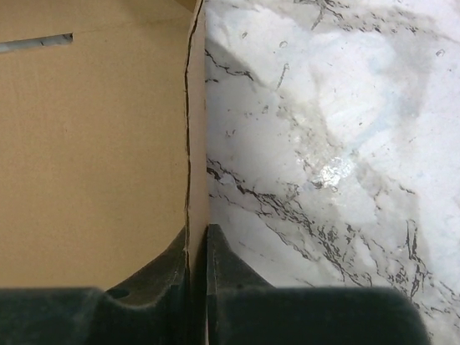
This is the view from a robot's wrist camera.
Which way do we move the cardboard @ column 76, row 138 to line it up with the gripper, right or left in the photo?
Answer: right
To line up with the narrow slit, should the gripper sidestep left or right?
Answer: left
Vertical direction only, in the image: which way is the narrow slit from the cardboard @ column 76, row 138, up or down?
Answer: up
